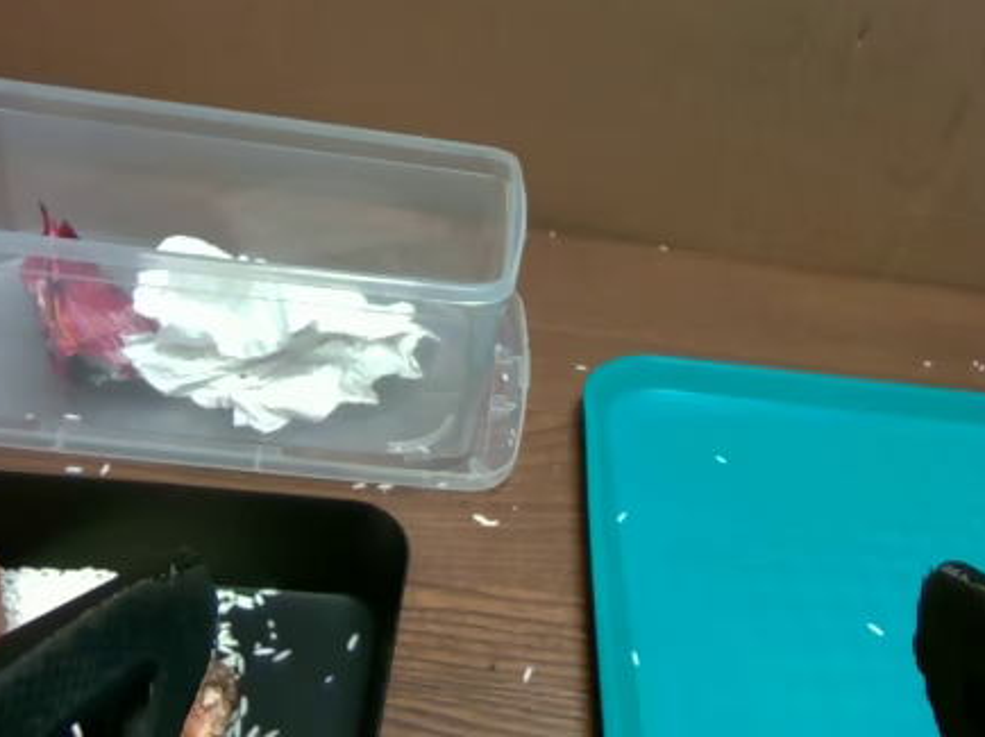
Question: What size is the white tissue at pixel [278, 352] along its longest edge?
Answer: Approx. 0.126 m.

Question: whats closer to the camera the white tissue at pixel [278, 352] or the black rectangular plastic tray
Answer: The black rectangular plastic tray.

Question: Estimate the distance that separates the white tissue at pixel [278, 352] and the red wrapper at pixel [85, 307].
Answer: Approx. 0.078 m.

